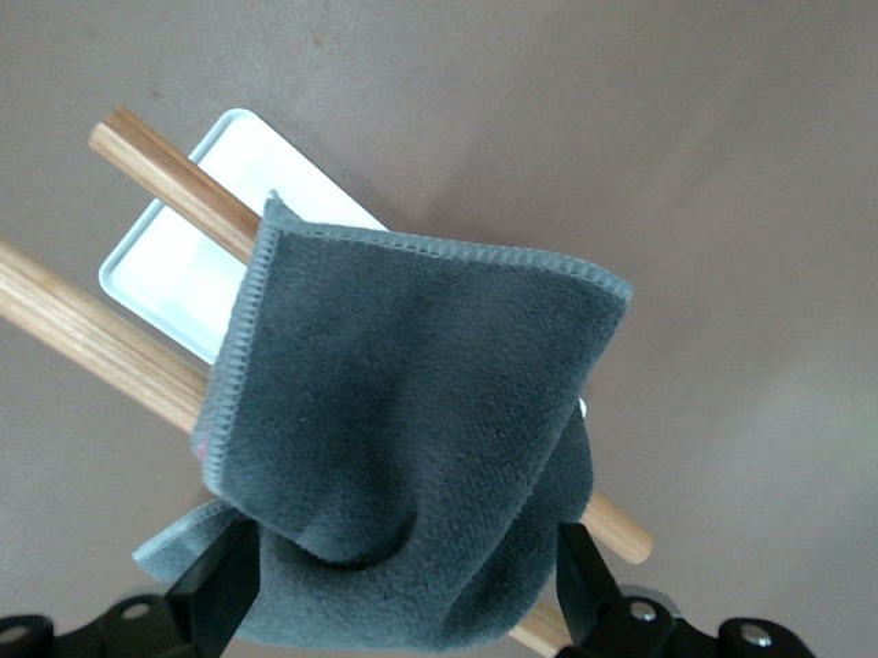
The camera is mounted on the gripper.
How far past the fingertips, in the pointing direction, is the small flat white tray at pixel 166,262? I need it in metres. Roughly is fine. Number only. 0.09
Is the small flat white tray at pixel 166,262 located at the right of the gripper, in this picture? No
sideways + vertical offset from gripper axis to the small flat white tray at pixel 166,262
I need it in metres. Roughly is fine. left: 0.12 and up: 0.09
